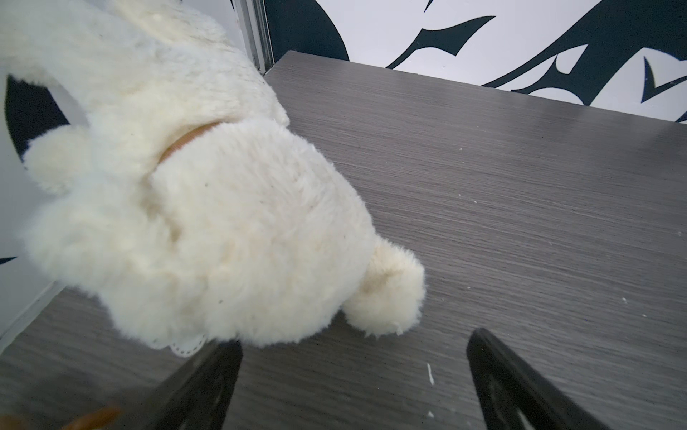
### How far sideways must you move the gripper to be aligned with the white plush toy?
left: 2.0 inches

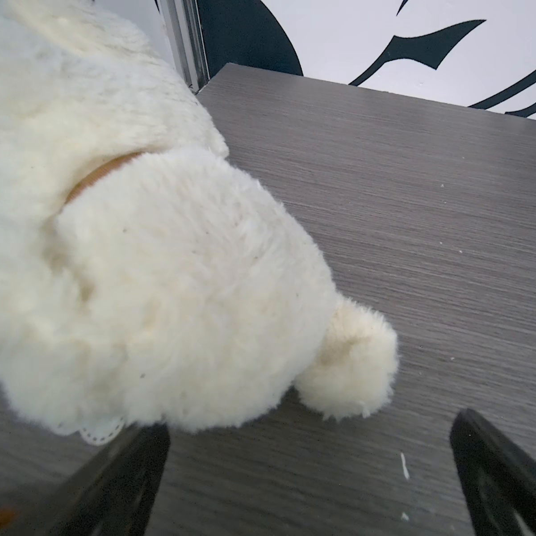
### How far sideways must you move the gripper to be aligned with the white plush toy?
left: 2.0 inches

